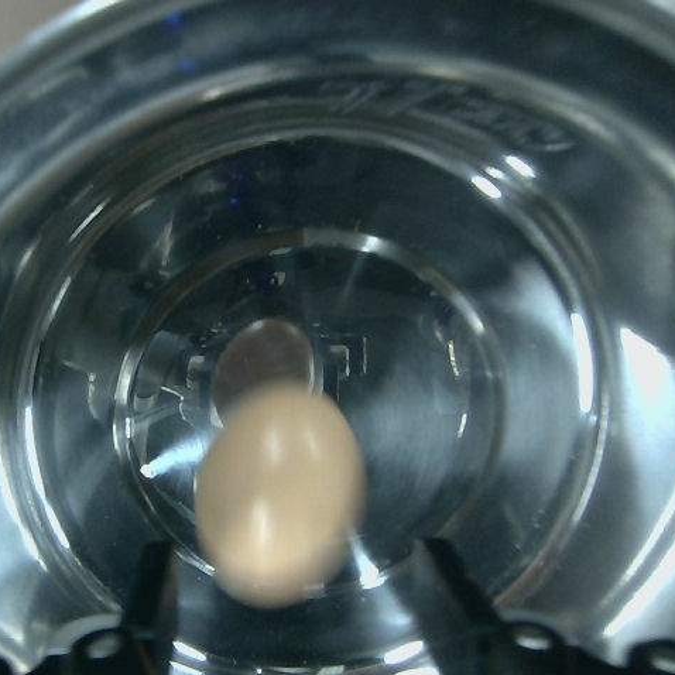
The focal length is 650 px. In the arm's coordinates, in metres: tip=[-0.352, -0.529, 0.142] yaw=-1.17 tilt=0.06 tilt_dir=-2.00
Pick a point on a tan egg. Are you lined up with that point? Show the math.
Tan egg: pixel (283, 476)
Going straight down, the gripper lands at: (290, 555)
Offset right in the picture ≈ -0.001 m
Offset up in the picture ≈ 0.019 m
Picture right, in the arm's axes = (cos(yaw), sin(yaw)) = (cos(-1.17), sin(-1.17)) = (0.390, -0.921)
Picture up, in the arm's axes = (-sin(yaw), cos(yaw)) = (0.921, 0.390)
Move = offset right · picture right + offset up · picture up = -0.001 · (0.390, -0.921) + 0.019 · (0.921, 0.390) = (0.017, 0.008) m
Goal = tip + move = (-0.352, -0.529) + (0.017, 0.008) = (-0.335, -0.521) m
Distance to move = √(0.017² + 0.008²) = 0.019 m
Lined up (within 0.02 m)? 0.019 < 0.02, so yes
